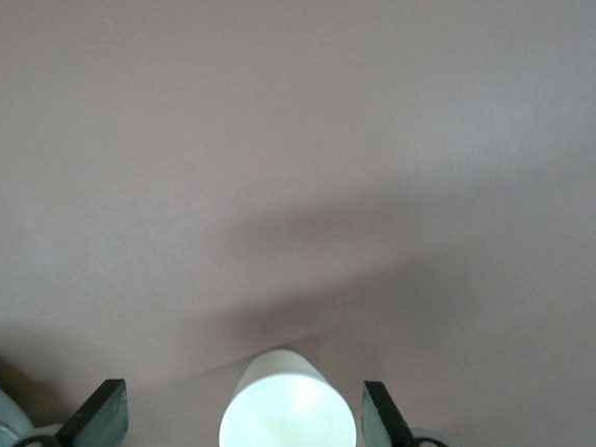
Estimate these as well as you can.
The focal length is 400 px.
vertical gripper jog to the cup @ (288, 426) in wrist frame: down 0.049 meters
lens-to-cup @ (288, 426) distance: 0.238 meters
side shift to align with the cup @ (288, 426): right 0.022 meters
